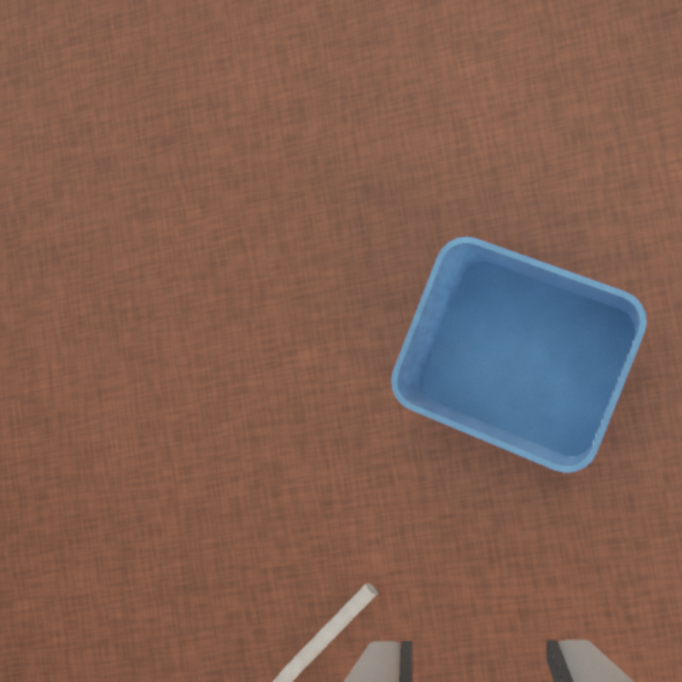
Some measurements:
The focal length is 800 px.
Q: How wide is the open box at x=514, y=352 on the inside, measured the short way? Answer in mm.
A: 67
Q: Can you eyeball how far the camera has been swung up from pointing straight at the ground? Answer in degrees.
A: 19
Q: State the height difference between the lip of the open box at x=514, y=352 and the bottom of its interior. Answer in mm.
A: 47
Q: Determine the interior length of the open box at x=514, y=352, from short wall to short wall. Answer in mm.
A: 80
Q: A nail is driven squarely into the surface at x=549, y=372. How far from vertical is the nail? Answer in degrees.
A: 0
